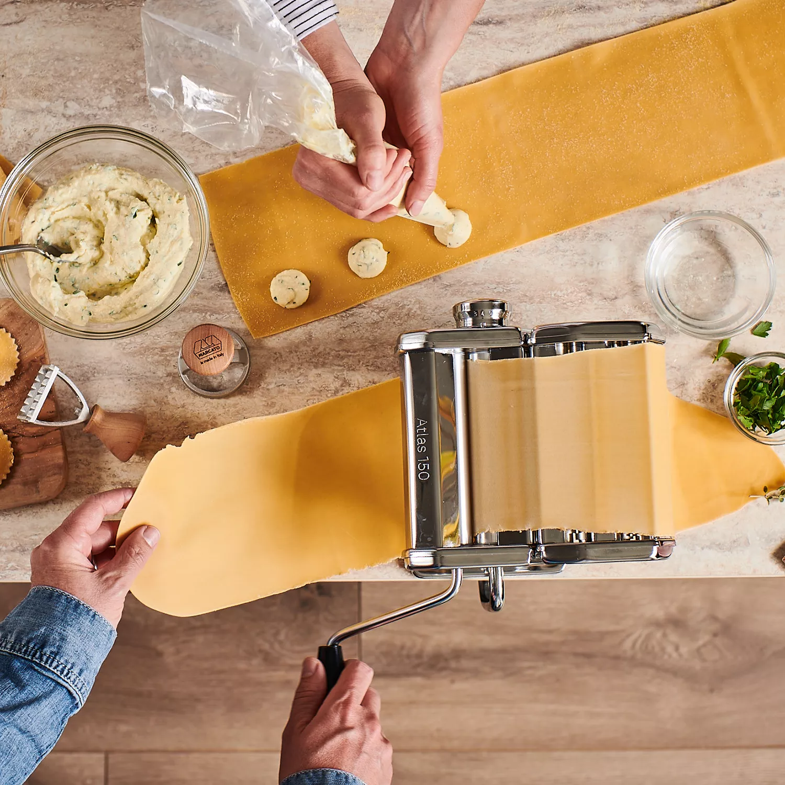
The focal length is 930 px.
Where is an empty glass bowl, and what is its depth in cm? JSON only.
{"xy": [710, 275], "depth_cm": 81.7}
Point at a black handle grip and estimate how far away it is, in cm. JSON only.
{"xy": [331, 662], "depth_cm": 79.5}
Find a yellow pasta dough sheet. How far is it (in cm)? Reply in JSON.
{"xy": [274, 502], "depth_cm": 80.1}
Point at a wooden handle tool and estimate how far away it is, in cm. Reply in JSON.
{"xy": [97, 418], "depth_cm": 77.2}
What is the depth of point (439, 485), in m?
0.677
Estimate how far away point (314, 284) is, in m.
0.819
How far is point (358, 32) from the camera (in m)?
0.818
